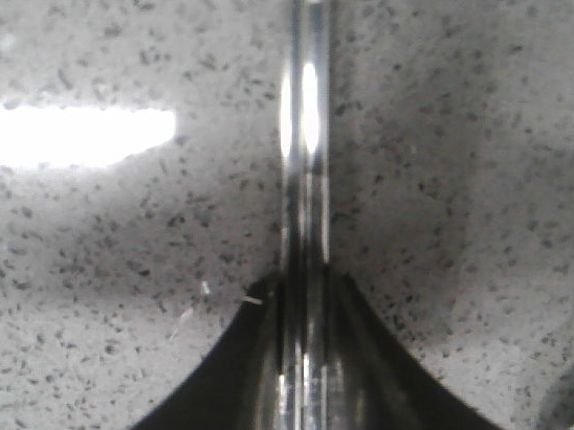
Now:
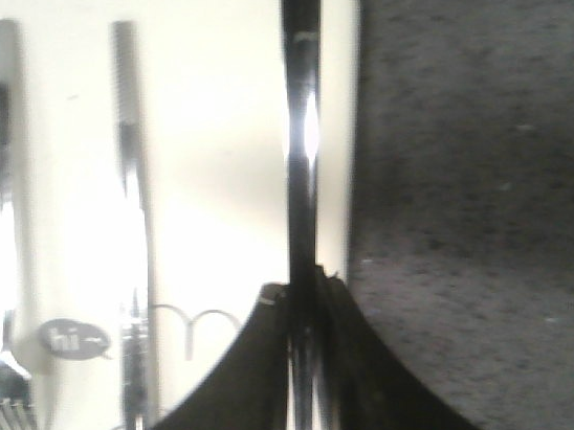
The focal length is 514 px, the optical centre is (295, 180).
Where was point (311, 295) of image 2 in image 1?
on the gripper
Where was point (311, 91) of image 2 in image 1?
moved
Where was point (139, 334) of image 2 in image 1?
out of view
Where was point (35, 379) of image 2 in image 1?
out of view
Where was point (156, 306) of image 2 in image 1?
out of view
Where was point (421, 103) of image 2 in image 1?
out of view
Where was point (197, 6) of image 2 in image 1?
out of view
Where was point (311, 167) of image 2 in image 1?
moved
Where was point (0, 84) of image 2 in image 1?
out of view
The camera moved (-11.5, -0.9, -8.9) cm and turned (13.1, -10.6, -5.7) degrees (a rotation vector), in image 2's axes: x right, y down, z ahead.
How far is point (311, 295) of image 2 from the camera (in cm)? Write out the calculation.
Same point in image 1: it moves with the camera, so can't triangulate
Depth ≈ 10.5 cm
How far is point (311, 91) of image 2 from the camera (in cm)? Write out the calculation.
Same point in image 1: it moved, so can't triangulate
Depth ≈ 9.2 cm
